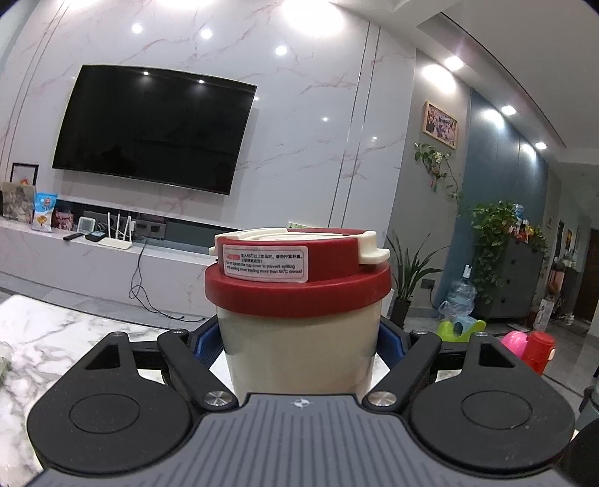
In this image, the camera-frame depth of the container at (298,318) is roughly nine centimetres.
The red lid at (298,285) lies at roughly nine centimetres from the camera.
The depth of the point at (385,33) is one hundred eighty centimetres.
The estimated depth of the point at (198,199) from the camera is one hundred sixty-eight centimetres.
